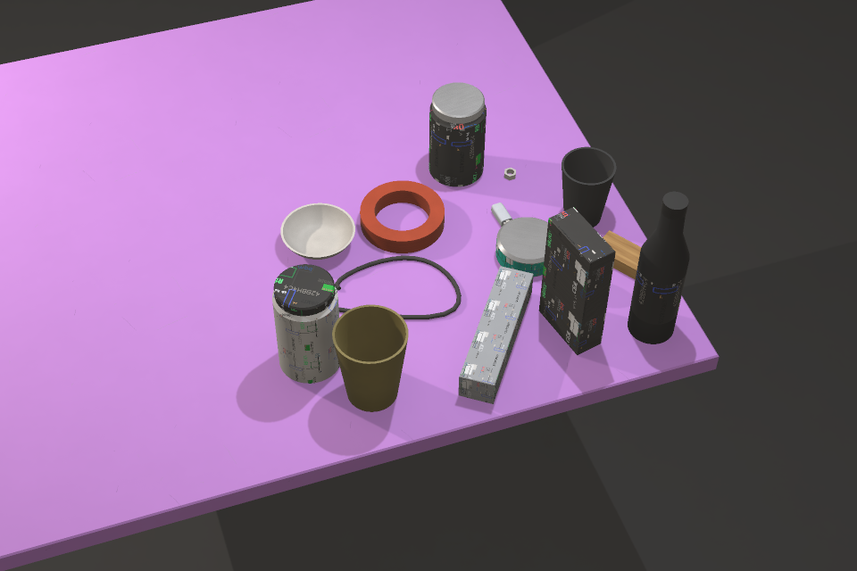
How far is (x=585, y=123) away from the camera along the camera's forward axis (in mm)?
3255

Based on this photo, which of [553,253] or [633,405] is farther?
[633,405]

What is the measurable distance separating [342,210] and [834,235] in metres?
1.48

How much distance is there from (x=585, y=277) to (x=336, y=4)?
2.604 ft

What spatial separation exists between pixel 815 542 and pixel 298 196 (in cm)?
118.7

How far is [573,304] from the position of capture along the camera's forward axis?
1748mm

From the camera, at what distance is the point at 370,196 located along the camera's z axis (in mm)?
1947

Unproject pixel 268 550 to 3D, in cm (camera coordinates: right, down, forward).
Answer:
(-28.4, 47.1, 251.2)

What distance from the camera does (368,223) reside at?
191.4 centimetres

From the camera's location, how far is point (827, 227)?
3044 mm

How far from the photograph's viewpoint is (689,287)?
2.93 metres

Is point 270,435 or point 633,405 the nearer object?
point 270,435

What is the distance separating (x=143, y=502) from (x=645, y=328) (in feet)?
2.15

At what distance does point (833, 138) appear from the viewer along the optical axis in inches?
127.13

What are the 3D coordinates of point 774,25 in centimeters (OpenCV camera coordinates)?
(85.3, -64.2, 349.7)

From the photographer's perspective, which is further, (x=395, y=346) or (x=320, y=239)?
(x=320, y=239)

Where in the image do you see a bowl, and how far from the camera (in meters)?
(318, 230), 1.932 meters

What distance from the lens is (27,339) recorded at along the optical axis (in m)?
1.81
